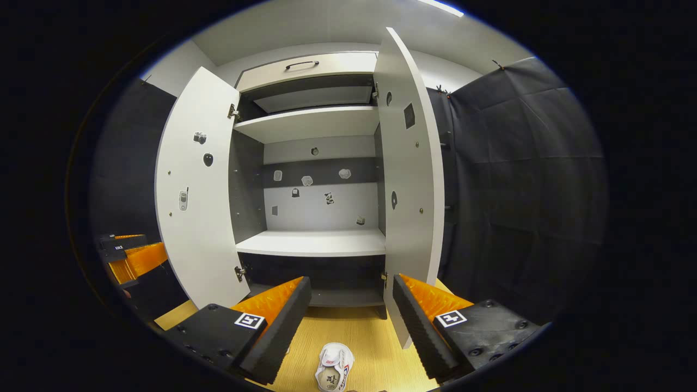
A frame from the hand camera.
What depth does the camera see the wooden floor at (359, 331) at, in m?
Its depth is about 0.416 meters.
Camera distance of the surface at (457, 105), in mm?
Its depth is about 863 millimeters.
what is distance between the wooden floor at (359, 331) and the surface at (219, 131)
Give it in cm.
Somewhere around 83.3 centimeters.
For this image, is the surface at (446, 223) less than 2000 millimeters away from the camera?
Yep
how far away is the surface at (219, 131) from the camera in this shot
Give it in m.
Approximately 0.364 meters.
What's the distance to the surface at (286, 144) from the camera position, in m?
That's 0.705 meters.
